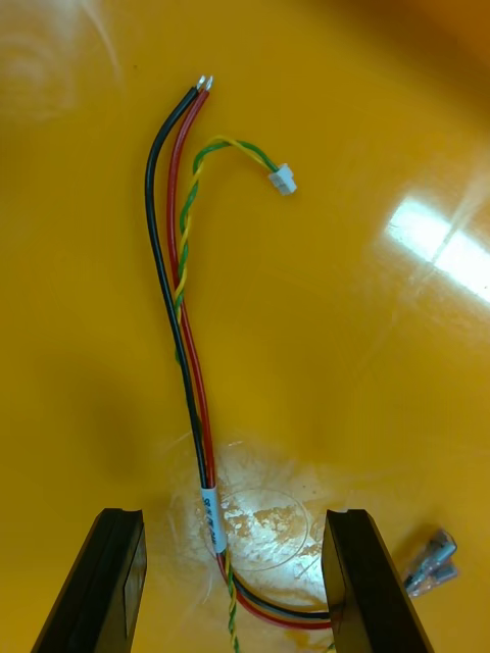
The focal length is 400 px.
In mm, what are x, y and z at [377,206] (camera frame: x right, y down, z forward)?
(34, -29, 96)

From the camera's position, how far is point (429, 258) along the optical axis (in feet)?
0.329

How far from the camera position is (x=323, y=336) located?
0.344ft

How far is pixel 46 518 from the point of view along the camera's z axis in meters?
0.117

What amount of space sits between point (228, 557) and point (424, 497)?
6.3cm

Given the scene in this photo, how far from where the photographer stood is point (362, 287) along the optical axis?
4.00 inches

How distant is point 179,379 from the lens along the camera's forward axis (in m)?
0.106

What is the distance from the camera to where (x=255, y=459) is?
11.5 centimetres

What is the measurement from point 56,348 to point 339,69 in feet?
0.305

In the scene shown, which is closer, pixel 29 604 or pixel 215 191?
pixel 215 191

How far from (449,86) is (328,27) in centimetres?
3.0

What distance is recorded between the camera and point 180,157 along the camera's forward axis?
9.0 cm

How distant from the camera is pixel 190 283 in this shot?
0.325 feet

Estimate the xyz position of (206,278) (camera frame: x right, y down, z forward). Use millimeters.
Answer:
(-7, -12, 99)

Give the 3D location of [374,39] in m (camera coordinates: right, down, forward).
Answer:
(0.030, -0.062, 0.085)

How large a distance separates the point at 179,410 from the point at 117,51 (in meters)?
0.085

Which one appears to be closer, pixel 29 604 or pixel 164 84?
pixel 164 84

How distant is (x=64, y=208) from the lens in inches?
3.62

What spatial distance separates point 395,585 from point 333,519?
0.020m

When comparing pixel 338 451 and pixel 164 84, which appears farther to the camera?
pixel 338 451

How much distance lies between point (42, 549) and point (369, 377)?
109mm
